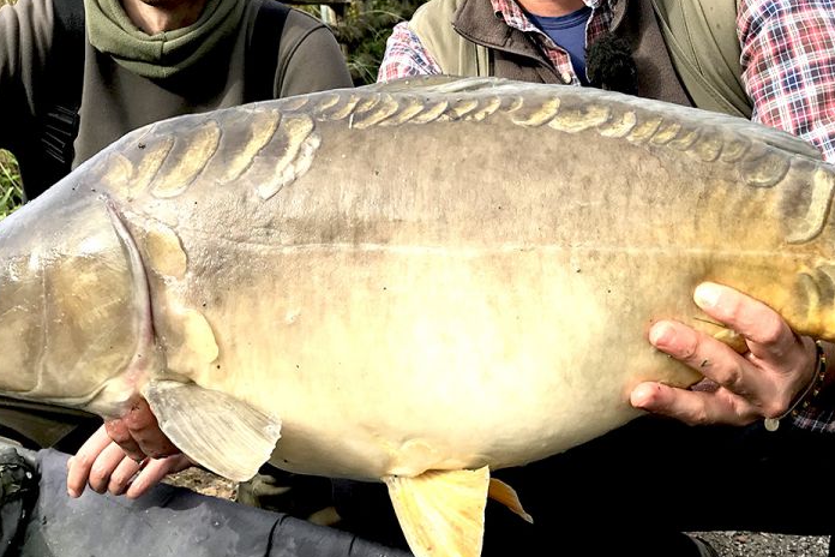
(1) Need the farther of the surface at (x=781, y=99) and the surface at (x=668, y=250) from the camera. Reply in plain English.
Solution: When the surface at (x=781, y=99) and the surface at (x=668, y=250) are compared by camera distance, the farther is the surface at (x=781, y=99).
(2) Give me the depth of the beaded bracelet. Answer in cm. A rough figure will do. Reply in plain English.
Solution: Looking through the camera, the beaded bracelet is about 95 centimeters away.
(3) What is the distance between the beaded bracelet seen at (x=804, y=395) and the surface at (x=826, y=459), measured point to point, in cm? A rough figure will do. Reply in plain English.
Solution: The 3D distance between the beaded bracelet seen at (x=804, y=395) and the surface at (x=826, y=459) comes to 15 centimeters.
